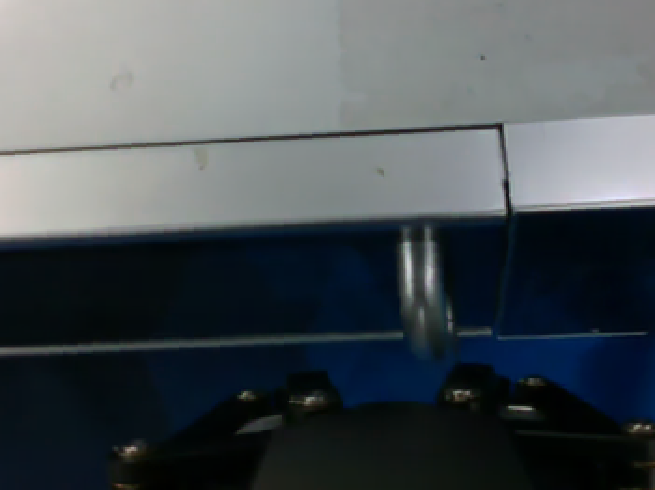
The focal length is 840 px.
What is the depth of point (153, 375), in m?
0.475
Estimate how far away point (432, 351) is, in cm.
25.3
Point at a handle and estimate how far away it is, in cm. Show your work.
Position in the image: (424, 291)
Endpoints: (400, 296), (444, 290)
Apparent size = √((444 − 400)² + (296 − 290)²) = 44 px
Real size ≈ 1.3 cm
Distance = focal length × real size / apparent size = 840 × 1.3 / 44 = 24.8 cm
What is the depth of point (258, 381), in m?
0.469
